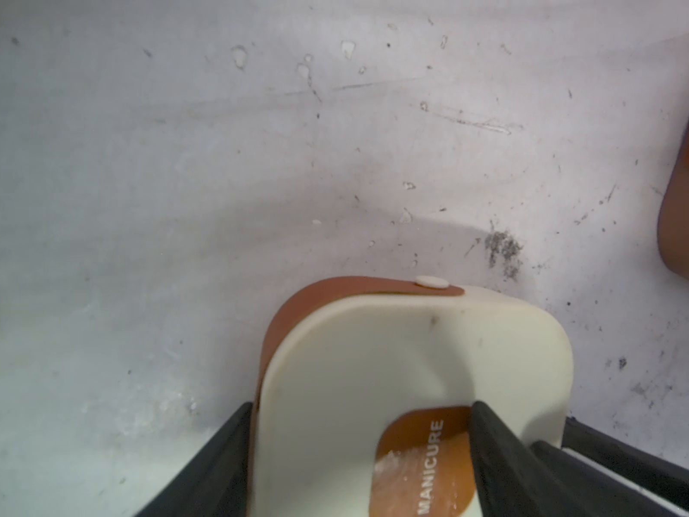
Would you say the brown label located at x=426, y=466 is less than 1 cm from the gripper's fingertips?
no

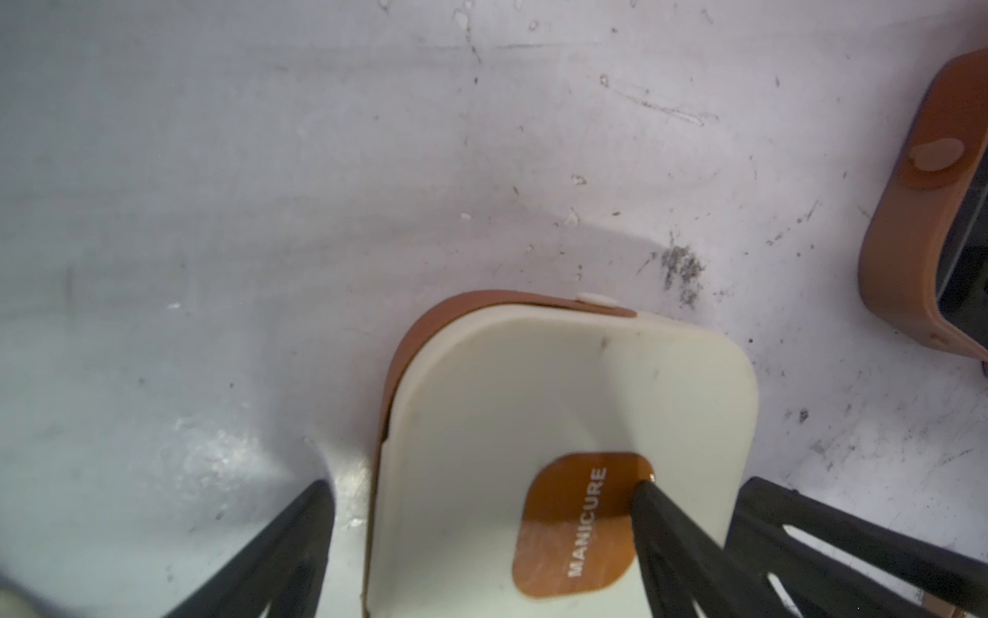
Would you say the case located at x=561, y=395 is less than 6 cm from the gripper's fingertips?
yes

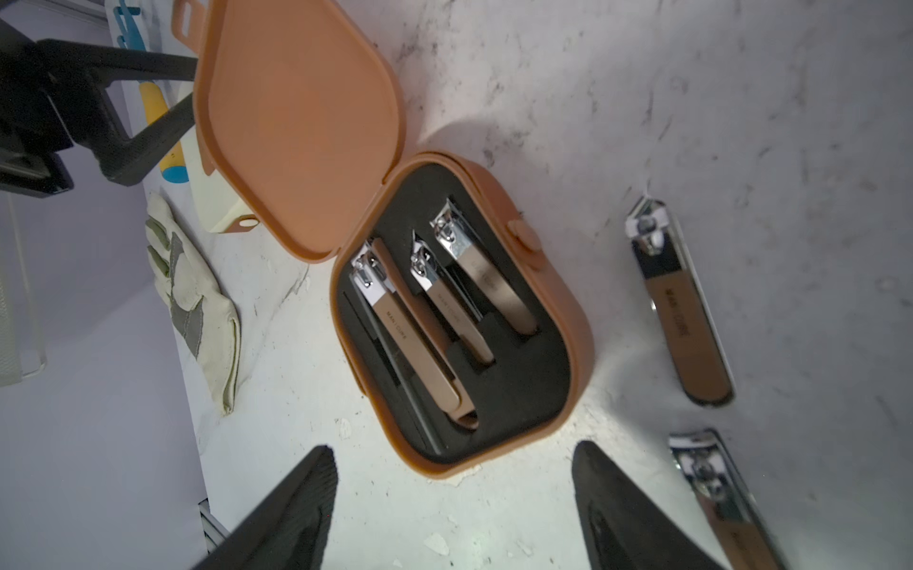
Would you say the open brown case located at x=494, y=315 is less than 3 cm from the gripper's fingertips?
no

